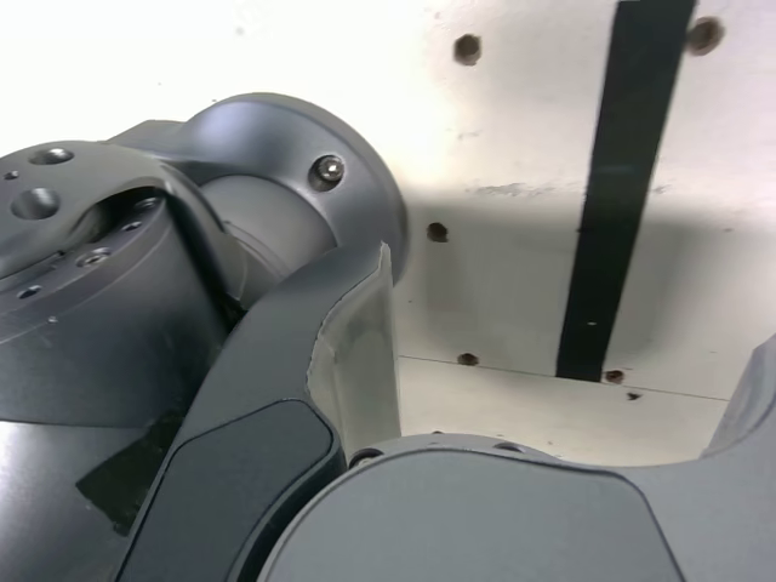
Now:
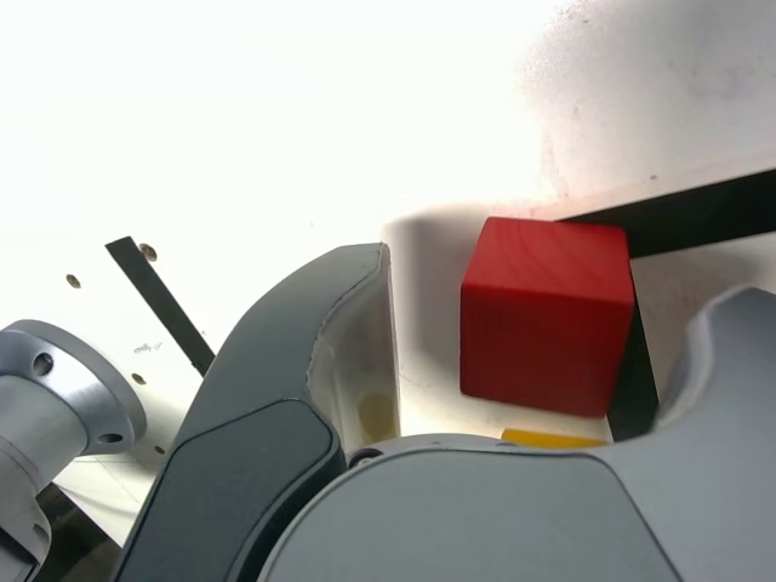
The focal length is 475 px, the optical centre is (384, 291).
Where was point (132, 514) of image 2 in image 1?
hidden
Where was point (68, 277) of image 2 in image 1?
[463, 40]
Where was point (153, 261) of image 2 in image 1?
[696, 53]
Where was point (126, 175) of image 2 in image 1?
out of view
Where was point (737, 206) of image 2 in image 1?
out of view
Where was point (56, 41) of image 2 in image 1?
out of view
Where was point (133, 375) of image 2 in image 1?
[434, 226]
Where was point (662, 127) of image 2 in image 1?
out of view
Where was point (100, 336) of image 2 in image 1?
[426, 154]
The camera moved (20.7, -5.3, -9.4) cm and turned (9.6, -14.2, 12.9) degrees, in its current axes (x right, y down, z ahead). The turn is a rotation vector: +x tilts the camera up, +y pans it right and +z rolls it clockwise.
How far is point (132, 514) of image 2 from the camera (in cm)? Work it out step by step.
Same point in image 1: hidden, so can't triangulate
Depth ≈ 40.3 cm
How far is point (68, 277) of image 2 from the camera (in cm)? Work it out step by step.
Same point in image 1: (463, 40)
Lens distortion: small
With the camera's turn undone = (463, 40) rotated by (-9.6, 14.2, -12.9) degrees = (530, 99)
Disparity in x = 530 − 68 = 462 px
Pixels from centre = 530 − 384 = 146 px
Depth = (focal length × move right − pixels from centre × move ahead) ÷ disparity = (475 × 20.7 − 146 × (-9.4)) ÷ 462 = (9832.5 − (-1372.4)) ÷ 462 = 11204.9 ÷ 462 = 24.3 cm
